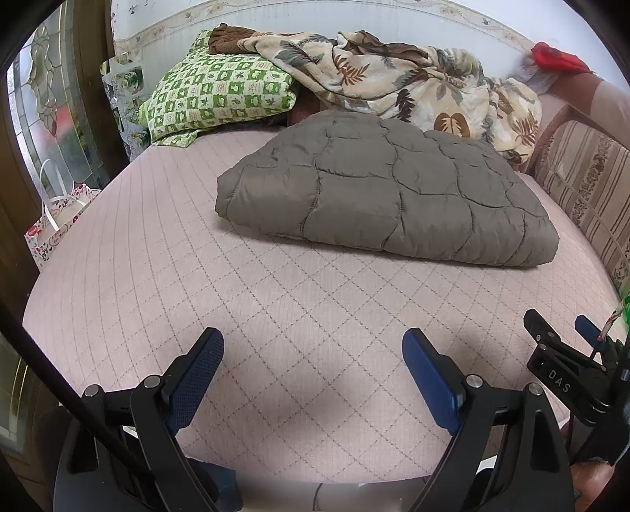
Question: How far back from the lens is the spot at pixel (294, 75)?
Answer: 47.9 centimetres

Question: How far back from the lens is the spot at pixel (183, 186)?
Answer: 43.1 centimetres

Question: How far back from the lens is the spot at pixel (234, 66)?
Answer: 46.0 centimetres

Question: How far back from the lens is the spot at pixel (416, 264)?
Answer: 29.9 centimetres

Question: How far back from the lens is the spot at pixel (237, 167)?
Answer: 27.6 centimetres

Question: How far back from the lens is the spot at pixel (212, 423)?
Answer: 17.0 centimetres

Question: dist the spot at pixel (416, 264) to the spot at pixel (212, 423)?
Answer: 29.8 centimetres

